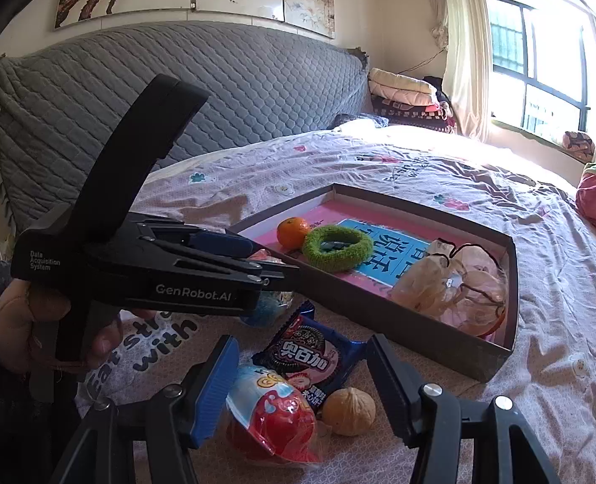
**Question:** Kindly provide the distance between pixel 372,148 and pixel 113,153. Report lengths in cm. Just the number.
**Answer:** 77.9

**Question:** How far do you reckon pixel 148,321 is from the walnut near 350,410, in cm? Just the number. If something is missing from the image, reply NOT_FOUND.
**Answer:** 19.6

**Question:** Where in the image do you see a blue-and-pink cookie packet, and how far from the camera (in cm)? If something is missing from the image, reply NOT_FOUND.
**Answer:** 311,356, 15.7 cm

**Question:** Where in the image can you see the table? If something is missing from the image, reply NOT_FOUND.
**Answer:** NOT_FOUND

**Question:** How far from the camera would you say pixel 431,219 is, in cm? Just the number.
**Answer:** 34.2

